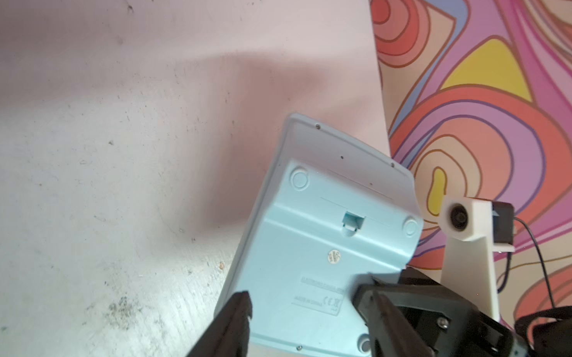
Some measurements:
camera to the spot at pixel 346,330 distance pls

7.2 in

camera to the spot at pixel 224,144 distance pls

8.6 in

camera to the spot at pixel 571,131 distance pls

11.8 in

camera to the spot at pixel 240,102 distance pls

8.9 in

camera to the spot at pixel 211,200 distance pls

8.5 in

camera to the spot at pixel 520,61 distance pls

12.2 in

